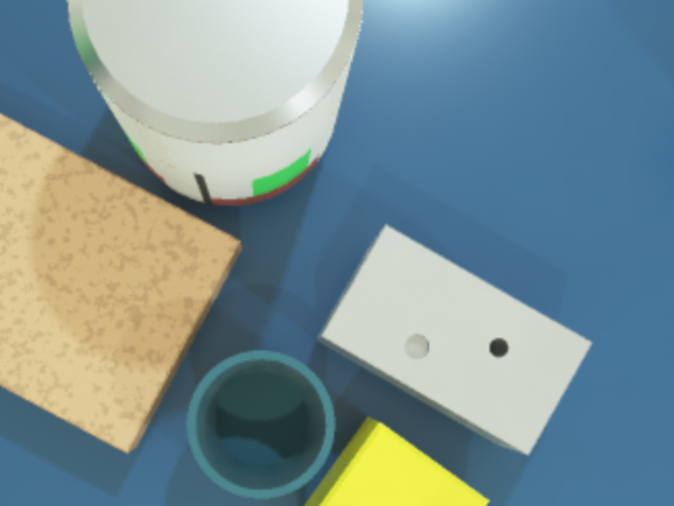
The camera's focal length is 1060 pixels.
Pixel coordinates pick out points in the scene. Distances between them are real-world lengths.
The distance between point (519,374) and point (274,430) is 0.087 m.
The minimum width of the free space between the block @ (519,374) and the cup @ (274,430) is 0.010 m.
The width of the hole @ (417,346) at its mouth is 0.008 m.
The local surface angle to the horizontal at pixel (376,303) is 0°.
